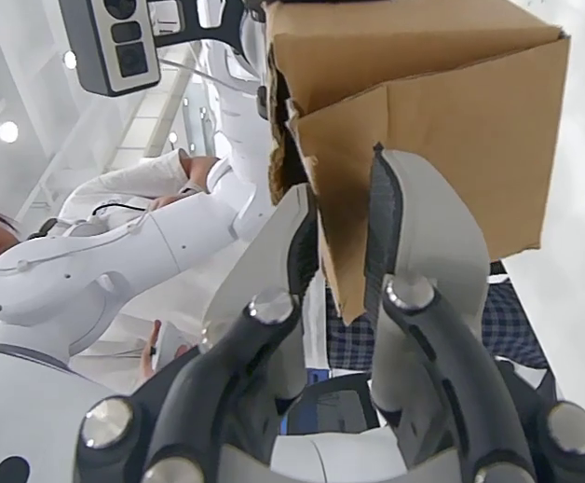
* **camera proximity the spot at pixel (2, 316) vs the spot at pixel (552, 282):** spot at pixel (552, 282)
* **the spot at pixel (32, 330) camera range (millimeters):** 526
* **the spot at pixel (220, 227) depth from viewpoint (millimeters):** 604
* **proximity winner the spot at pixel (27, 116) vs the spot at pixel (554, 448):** spot at pixel (554, 448)
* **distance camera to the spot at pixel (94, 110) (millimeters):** 5645
